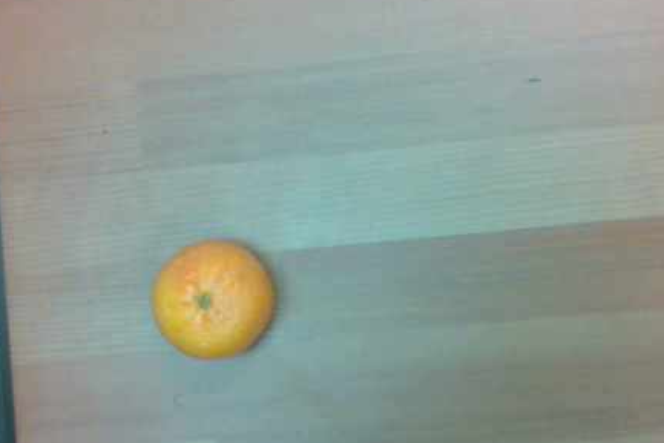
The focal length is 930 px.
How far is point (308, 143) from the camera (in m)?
0.43
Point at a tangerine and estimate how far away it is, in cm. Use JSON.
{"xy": [212, 288], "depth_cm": 39.1}
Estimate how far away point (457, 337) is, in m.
0.42
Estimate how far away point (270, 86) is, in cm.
43.1
